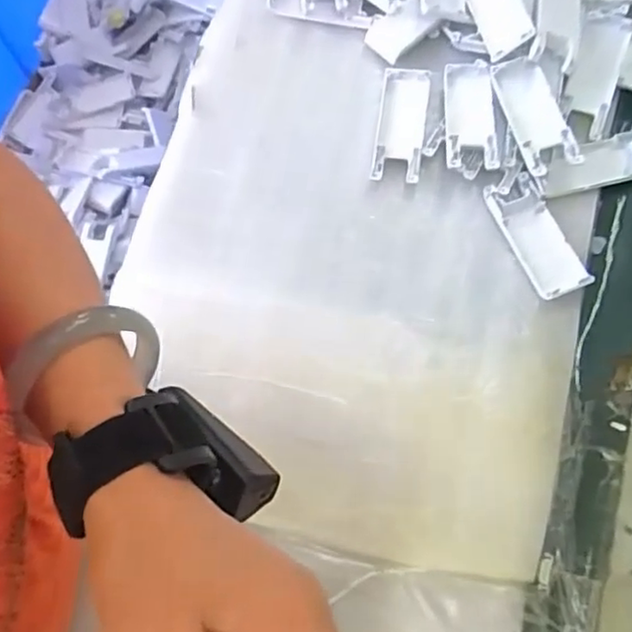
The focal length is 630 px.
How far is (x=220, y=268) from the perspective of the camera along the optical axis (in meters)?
0.493

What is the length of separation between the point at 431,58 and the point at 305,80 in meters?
0.112

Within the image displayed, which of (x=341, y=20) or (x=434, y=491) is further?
(x=341, y=20)

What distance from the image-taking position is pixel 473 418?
0.456 meters

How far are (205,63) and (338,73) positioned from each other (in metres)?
0.122

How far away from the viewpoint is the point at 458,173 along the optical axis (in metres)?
0.516

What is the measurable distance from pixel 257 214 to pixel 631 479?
1.120ft

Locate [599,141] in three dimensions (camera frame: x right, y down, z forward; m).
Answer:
(0.237, -0.146, 0.527)

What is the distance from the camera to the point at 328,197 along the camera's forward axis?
51.7cm

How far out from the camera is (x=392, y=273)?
49.5 centimetres

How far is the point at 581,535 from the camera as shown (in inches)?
17.18

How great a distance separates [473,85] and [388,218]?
0.144 m

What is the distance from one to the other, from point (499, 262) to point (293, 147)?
196mm

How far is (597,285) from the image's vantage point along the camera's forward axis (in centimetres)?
47.5

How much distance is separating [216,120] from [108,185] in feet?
0.829

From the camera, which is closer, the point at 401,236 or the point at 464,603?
the point at 464,603

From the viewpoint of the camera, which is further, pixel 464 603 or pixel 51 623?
pixel 464 603

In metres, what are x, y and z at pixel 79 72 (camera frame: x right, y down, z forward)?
(-0.316, -0.325, 0.843)

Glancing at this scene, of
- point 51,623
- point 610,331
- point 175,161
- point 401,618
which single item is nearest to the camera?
point 51,623

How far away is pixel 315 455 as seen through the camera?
18.04 inches

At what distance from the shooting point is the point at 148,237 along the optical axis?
505mm

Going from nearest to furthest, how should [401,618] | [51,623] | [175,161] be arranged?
[51,623], [401,618], [175,161]

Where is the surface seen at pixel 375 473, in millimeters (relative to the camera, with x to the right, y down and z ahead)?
(43, 113, 453)
